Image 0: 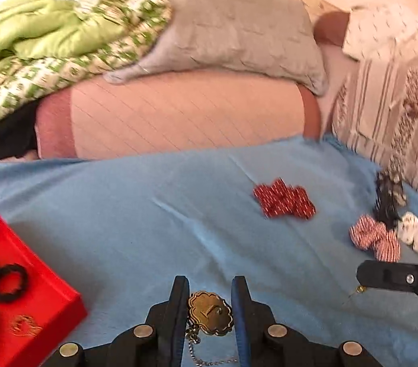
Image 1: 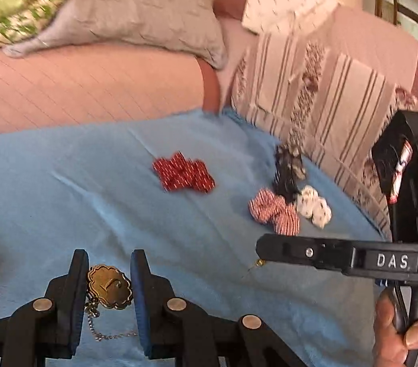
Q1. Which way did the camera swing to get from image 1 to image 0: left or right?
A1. Left.

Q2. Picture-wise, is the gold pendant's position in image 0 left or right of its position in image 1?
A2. Right.

